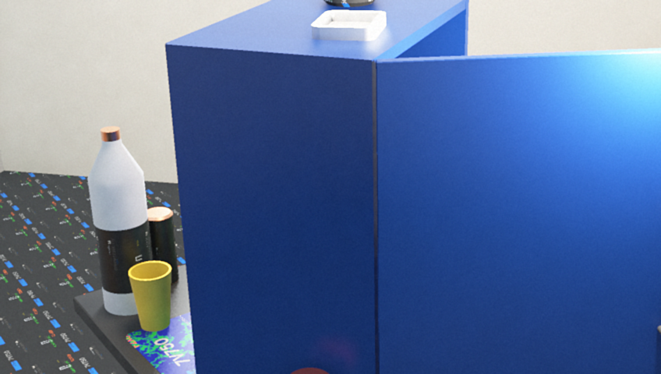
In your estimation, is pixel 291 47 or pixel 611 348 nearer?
pixel 291 47

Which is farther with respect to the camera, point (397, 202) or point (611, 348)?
point (611, 348)

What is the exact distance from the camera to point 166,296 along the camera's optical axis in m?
1.486

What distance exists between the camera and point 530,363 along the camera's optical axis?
109.5cm

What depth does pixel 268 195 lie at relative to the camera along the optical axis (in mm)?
1071

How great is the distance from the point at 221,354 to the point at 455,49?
1.712 feet

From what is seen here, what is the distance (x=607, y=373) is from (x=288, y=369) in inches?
15.05

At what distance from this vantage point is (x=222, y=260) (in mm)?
1131

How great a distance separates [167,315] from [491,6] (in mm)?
2521

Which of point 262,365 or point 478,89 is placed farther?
point 262,365

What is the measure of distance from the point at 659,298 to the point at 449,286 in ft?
0.800

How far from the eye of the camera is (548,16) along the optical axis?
11.923ft

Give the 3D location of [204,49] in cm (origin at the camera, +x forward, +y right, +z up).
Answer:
(103.5, -14.0, 15.3)

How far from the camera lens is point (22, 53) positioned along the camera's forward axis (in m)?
4.292

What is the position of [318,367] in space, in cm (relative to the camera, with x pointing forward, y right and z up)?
(113.1, -1.5, -21.9)

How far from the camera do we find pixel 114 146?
4.836ft

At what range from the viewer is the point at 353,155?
1.008m

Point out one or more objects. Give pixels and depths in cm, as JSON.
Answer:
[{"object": "cup", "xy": [152, 294], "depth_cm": 146.7}, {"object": "bottle", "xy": [118, 220], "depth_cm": 148.9}]
